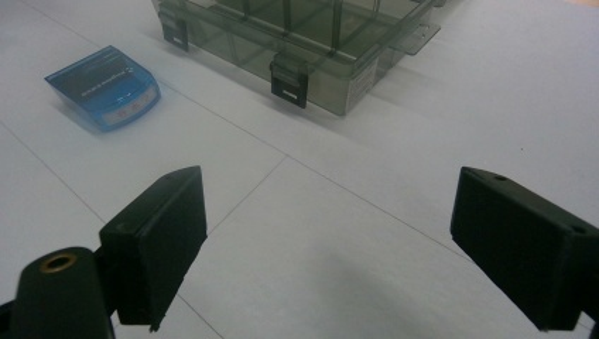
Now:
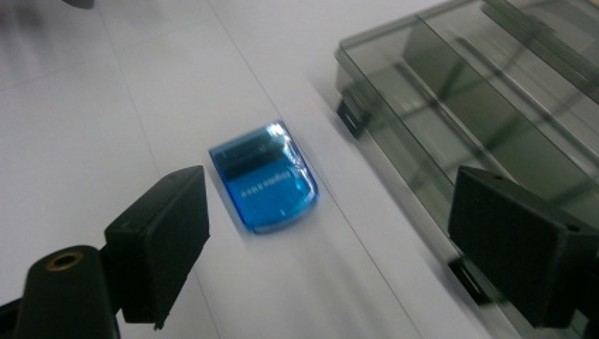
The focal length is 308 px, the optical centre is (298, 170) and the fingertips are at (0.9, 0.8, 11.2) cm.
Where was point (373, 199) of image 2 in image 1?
[210, 82]
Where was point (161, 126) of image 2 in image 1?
out of view
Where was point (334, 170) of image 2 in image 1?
[172, 75]
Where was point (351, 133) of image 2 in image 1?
[182, 51]
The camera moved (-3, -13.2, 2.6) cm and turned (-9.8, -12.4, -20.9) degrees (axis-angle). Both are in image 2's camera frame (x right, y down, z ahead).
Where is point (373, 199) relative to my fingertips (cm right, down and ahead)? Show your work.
In image 1: (210, 82)
Lens distortion: small
Corrected for the turn = (210, 82) rotated by (9.8, 12.4, 20.9) degrees = (322, 10)
Disparity in y = 10 − 199 = -189 px
Pixels from centre = 10 − 170 = -160 px
Depth = (focal length × move down − pixels from centre × move ahead) ÷ disparity = (308 × (-13.2) − (-160) × 2.6) ÷ (-189) = (-4065.6 − (-416)) ÷ (-189) = -3649.6 ÷ (-189) = 19.3 cm
Right of the camera = (x − centre x) × depth ÷ focal length = (373 − 298) × 19.3 ÷ 308 = 4.7 cm
Down from the camera = (y − centre y) × depth ÷ focal length = (199 − 170) × 19.3 ÷ 308 = 1.8 cm
Offset = (right, down, depth) − fingertips = (4.7, 1.8, 19.3) − (0.9, 0.8, 11.2) = (3.8, 1.0, 8.1) cm
If I closed now, would that point be between the fingertips? no
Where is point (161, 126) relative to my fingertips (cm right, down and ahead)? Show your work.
In image 1: out of view, so can't triangulate
Depth by eye ≈ 21.9 cm
Right of the camera = (x − centre x) × depth ÷ focal length = (161 − 298) × 21.9 ÷ 308 = -9.7 cm
Down from the camera = (y − centre y) × depth ÷ focal length = (126 − 170) × 21.9 ÷ 308 = -3.1 cm
Offset = (right, down, depth) − fingertips = (-9.7, -3.1, 21.9) − (0.9, 0.8, 11.2) = (-10.6, -3.9, 10.7) cm
If I closed now, would that point be between the fingertips? no
